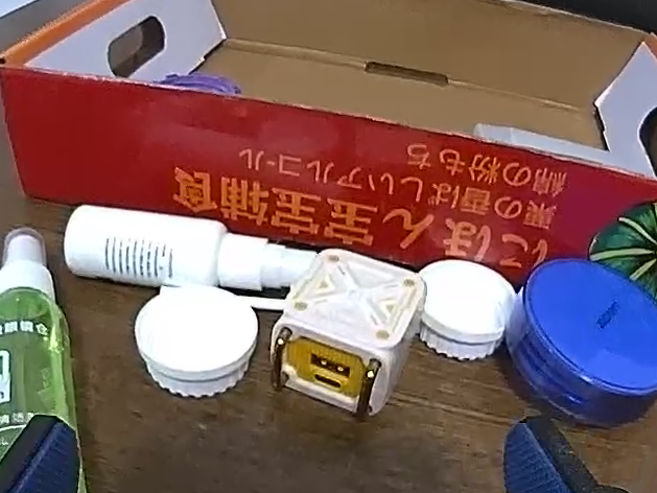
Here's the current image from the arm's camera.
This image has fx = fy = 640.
In the photo, the green spray bottle appears, relative to the white cap at (194, 336), more to the left.
Moving the green spray bottle over to the blue lid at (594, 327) requires a horizontal shift in the frame to the right.
Horizontal move in the image needed to bring the cardboard box at (380, 128) to the blue lid: right.
The answer for where the cardboard box at (380, 128) is vertically in the image relative to the green spray bottle is up.
Toward the cardboard box at (380, 128), the white cap at (194, 336) must move in the image in this vertical direction: up.
For the cardboard box at (380, 128) versus the blue lid in the camera frame, the vertical direction is up.
